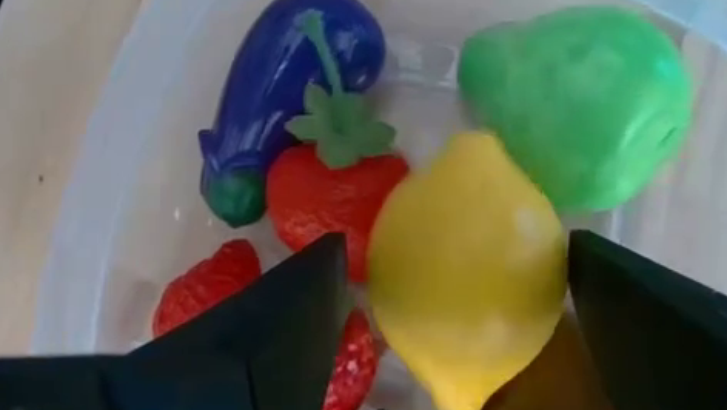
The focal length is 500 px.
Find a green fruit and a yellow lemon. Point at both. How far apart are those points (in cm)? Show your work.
Green fruit: at (576, 96), depth ≈ 10.8 cm
Yellow lemon: at (470, 272), depth ≈ 8.9 cm
Gap across the image ≈ 4.2 cm
Depth gap = 10.8 - 8.9 = 1.9 cm
Distance = √(gap across the image² + depth gap²) = √(4.2² + 1.9²) = 4.6 cm
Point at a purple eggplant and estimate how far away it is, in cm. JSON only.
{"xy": [284, 71], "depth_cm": 12.3}
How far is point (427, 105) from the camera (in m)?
0.158
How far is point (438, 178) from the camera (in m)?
0.096
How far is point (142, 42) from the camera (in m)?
0.167
